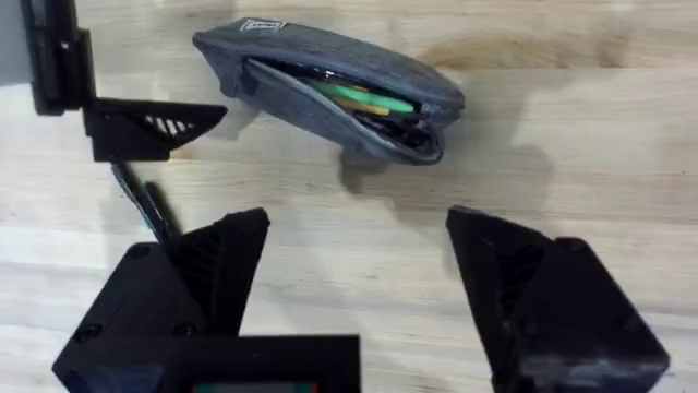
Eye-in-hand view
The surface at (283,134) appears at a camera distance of 40.9 cm.
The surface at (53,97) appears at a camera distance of 25.9 cm.
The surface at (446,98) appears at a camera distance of 30.7 cm.
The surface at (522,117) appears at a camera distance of 36.5 cm.
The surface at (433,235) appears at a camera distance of 40.2 cm.
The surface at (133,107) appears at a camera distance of 29.9 cm.
